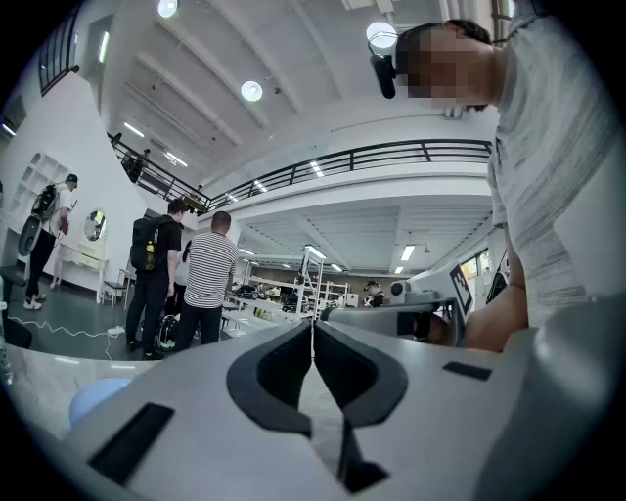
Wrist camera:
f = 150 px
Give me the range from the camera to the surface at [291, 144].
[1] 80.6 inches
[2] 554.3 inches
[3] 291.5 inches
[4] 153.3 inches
[4] 153.3 inches
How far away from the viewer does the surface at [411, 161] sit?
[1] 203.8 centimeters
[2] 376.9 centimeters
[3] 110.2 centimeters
[1] 203.8 centimeters
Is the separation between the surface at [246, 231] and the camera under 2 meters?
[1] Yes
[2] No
[2] No
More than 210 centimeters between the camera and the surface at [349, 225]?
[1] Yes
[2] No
[1] Yes
